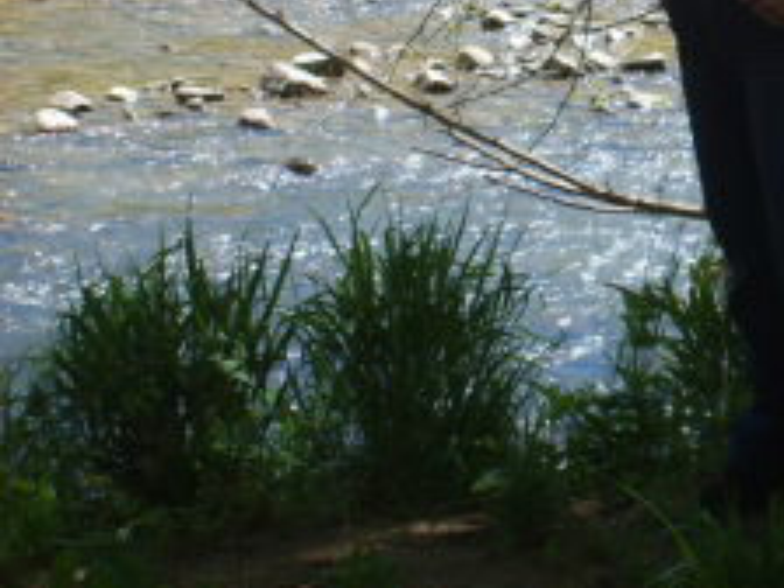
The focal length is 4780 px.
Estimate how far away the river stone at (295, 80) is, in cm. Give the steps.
Endpoints: (262, 77), (328, 90)
Physical span ≈ 26.0 cm
Span in pixels = sqrt((328 - 262)^2 + (90 - 77)^2) = 67 px
Depth = focal length * physical span / span in pixels = 4780 * 26.0 / 67 = 1854.9 cm
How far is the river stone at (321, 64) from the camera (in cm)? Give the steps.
Endpoints: (294, 58), (344, 74)
Physical span ≈ 20.8 cm
Span in pixels = sqrt((344 - 294)^2 + (74 - 58)^2) = 52 px
Depth = focal length * physical span / span in pixels = 4780 * 20.8 / 52 = 1912.0 cm
